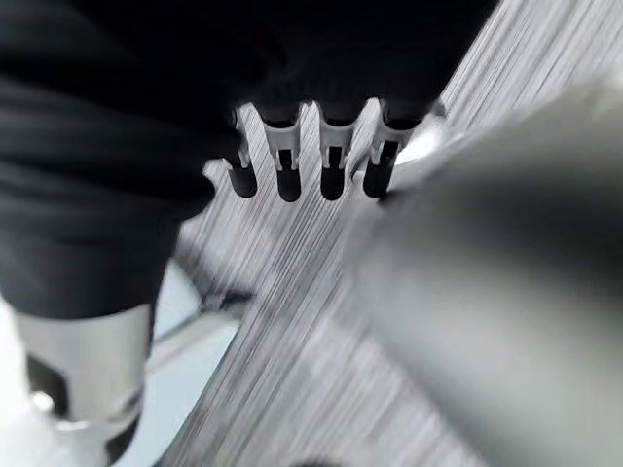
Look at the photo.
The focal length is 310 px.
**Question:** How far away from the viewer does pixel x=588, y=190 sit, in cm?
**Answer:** about 7.7 cm

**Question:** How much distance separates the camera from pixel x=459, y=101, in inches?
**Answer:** about 19.3 in

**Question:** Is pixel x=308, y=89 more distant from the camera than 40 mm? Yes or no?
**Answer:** yes

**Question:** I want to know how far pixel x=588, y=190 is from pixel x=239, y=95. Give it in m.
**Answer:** about 0.088 m

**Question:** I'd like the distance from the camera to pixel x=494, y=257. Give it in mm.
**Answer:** about 91 mm

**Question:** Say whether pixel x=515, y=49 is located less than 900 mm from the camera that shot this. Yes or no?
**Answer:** yes

